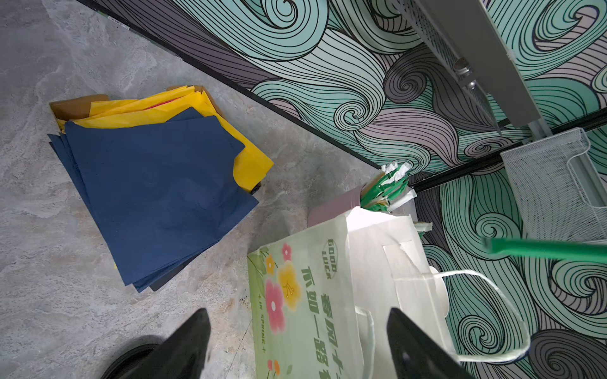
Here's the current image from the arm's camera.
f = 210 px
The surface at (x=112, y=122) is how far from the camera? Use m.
approximately 0.308 m

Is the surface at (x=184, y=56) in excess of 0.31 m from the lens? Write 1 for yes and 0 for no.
1

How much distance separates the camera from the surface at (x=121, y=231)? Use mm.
approximately 239 mm

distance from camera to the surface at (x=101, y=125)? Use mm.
approximately 298 mm

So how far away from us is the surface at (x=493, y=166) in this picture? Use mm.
approximately 729 mm

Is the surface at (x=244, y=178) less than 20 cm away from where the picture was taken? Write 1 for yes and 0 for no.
0

